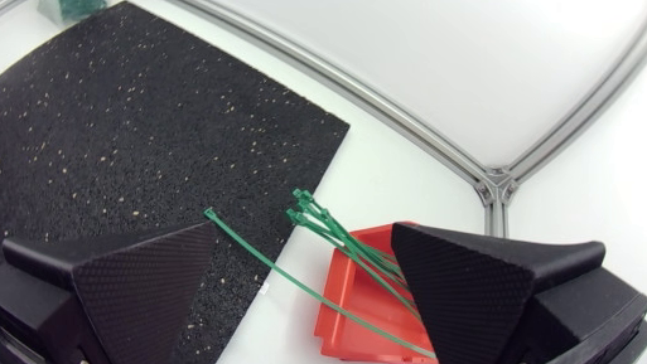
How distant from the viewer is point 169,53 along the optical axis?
0.418 m

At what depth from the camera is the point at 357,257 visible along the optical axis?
303 mm

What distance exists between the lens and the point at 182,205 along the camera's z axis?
310 mm

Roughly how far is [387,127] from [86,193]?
530 mm

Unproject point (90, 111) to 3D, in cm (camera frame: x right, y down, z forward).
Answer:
(-33.7, -9.4, 30.4)

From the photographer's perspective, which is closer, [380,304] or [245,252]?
[245,252]

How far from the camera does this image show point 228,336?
10.18 inches

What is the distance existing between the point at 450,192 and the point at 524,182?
7.26 inches

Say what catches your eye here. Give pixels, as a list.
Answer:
- box [351,309]

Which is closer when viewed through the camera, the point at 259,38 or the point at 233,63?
the point at 233,63

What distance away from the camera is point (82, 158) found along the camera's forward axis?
0.893ft

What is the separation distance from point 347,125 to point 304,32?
227mm

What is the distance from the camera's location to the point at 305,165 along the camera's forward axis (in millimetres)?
413

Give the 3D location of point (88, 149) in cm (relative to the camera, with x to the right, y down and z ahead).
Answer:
(-30.6, -3.5, 28.2)

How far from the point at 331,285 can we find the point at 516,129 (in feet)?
1.618

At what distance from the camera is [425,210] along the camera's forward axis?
48.5cm

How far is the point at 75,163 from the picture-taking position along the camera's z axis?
26.4 cm

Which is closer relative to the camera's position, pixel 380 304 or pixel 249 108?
pixel 380 304
